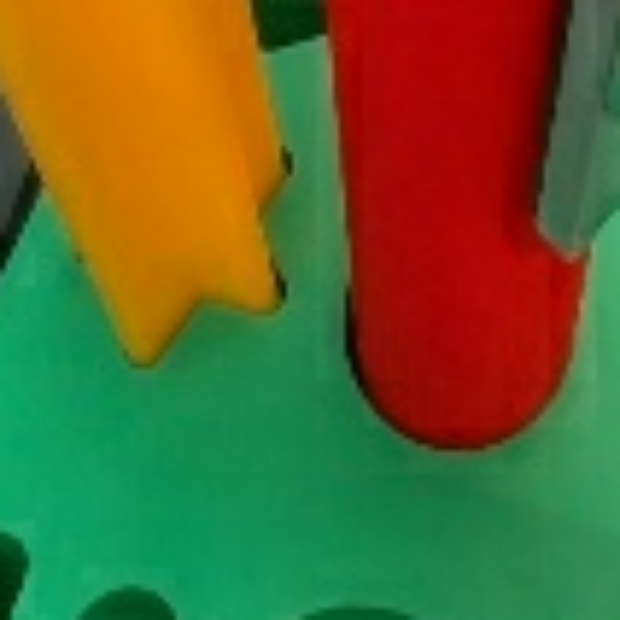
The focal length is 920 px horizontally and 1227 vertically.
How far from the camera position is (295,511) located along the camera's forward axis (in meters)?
0.195

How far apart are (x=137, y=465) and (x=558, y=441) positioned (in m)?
0.091

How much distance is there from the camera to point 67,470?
208mm

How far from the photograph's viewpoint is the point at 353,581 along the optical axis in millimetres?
186

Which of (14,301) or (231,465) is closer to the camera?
(231,465)

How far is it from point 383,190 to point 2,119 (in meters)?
0.206

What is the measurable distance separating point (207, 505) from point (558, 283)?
3.34 inches

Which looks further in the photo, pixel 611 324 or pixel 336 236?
pixel 336 236

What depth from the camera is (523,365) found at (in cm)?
17.0

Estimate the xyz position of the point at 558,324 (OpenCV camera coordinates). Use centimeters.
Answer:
(4.6, 0.2, 16.7)

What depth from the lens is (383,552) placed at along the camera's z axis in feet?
0.616

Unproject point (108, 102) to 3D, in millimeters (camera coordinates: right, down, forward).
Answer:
(-37, -29, 171)

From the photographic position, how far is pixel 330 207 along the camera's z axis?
0.736 ft

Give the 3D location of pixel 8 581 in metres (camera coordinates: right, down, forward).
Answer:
(-0.069, 0.047, 0.221)

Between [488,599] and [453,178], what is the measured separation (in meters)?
0.077

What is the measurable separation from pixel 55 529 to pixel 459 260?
0.105 metres

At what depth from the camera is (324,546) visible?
0.625 ft

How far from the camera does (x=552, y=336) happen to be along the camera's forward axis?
168 mm

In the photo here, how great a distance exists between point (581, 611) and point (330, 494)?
5.4 cm

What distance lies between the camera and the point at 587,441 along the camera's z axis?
190 millimetres
